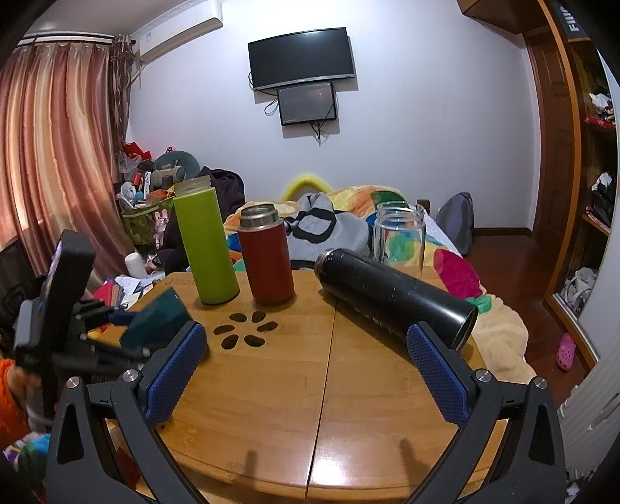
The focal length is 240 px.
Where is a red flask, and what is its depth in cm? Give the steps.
Pixel: (266, 256)
Endpoints: (243, 259), (288, 250)
Apparent size = √((288 − 243)² + (259 − 250)²) = 46 px
Physical size ≈ 5.9 cm
Depth = focal length × physical size ÷ apparent size = 240 × 5.9 ÷ 46 = 30.8 cm
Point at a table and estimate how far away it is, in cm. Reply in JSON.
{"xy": [310, 388], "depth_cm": 19.0}
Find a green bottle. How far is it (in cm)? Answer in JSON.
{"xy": [205, 244], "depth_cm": 30.4}
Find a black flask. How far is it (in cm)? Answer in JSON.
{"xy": [395, 295], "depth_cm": 21.2}
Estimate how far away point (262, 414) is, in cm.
16.7
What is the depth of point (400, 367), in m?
0.196
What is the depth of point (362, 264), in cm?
26.7
